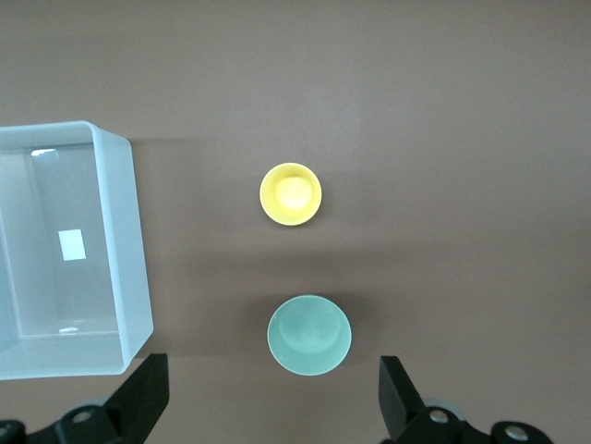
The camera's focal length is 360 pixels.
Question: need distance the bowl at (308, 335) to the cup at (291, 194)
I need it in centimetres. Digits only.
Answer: 21.6

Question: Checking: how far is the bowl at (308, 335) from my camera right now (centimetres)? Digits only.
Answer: 54.8

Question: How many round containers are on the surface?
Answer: Two

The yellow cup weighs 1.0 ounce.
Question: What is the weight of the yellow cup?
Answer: 1.0 ounce

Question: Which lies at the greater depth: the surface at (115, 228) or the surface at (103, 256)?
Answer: surface at (103, 256)

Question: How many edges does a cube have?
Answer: A cube has twelve edges.

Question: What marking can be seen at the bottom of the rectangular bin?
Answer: There is a plain white, four-sided patch on it.

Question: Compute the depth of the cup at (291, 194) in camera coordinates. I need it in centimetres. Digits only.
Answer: 51.4

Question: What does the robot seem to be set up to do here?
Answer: Pick up or stack small cups

